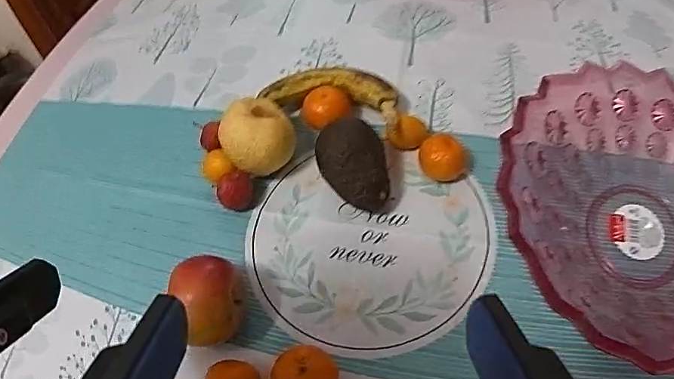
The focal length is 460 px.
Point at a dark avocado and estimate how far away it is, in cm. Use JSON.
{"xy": [352, 162], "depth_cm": 35.4}
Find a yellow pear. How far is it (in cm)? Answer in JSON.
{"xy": [255, 136], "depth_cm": 37.4}
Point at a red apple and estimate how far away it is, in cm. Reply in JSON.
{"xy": [208, 298], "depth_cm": 29.4}
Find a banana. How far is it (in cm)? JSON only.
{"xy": [364, 87], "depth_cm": 42.5}
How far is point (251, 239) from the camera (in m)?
0.382
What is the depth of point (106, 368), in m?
0.087
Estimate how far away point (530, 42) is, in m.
0.476
